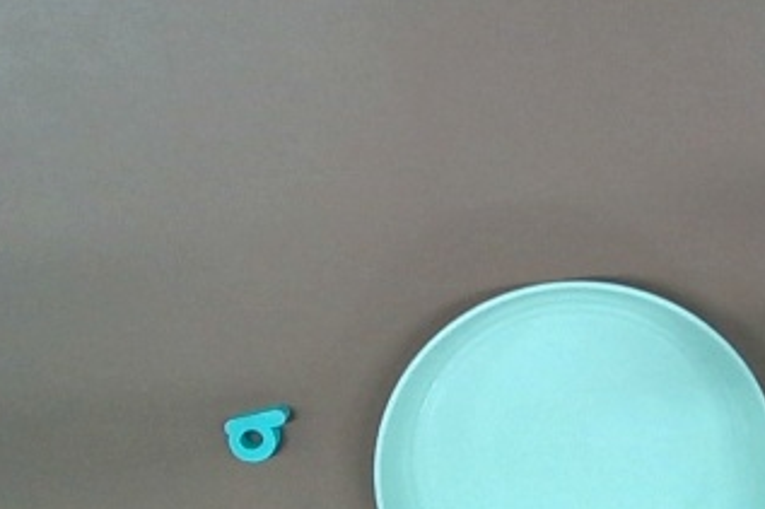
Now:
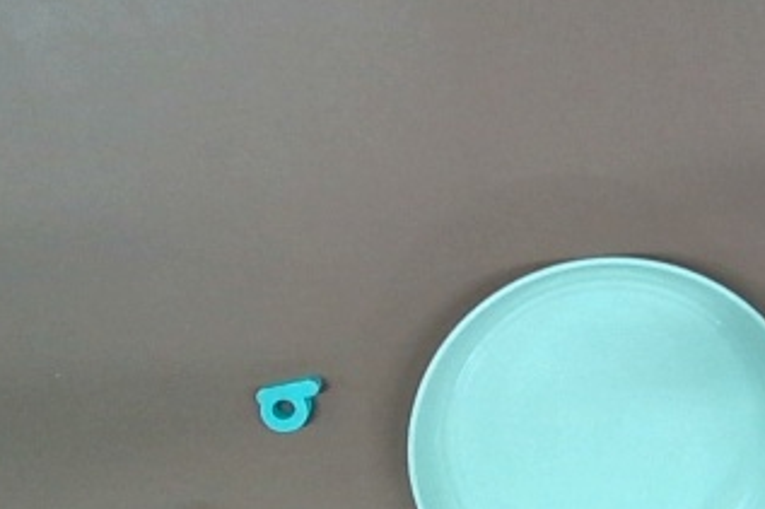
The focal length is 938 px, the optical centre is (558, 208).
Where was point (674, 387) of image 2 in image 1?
[639, 408]
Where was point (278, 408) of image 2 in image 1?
[247, 438]
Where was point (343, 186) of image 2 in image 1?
[305, 217]
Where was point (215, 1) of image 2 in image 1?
[175, 38]
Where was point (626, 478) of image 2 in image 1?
[594, 500]
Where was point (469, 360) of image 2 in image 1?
[433, 386]
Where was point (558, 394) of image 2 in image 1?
[524, 418]
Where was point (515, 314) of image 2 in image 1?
[478, 340]
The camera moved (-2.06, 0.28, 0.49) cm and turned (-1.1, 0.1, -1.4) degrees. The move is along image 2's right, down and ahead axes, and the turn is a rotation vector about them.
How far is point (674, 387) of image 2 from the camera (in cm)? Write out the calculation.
In image 1: (639, 408)
Lens distortion: small
Without the rotation = (639, 408) rotated by (1.1, -0.1, 1.4) degrees = (632, 391)
Shift in x = 632 − 674 = -42 px
Pixels from centre = 632 − 558 = 74 px
Depth = (focal length × move right − pixels from centre × move ahead) ÷ shift = (938 × (-2.06) − 74 × 0.49) ÷ (-42) = (-1932.28 − 36.26) ÷ (-42) = -1968.54 ÷ (-42) = 46.9 cm
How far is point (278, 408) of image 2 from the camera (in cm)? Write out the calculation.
In image 1: (247, 438)
Lens distortion: small
Without the rotation = (247, 438) rotated by (1.1, -0.1, 1.4) degrees = (241, 411)
Shift in x = 241 − 278 = -37 px
Pixels from centre = 241 − 558 = -317 px
Depth = (focal length × move right − pixels from centre × move ahead) ÷ shift = (938 × (-2.06) − (-317) × 0.49) ÷ (-37) = (-1932.28 − (-155.33)) ÷ (-37) = -1776.95 ÷ (-37) = 48.0 cm
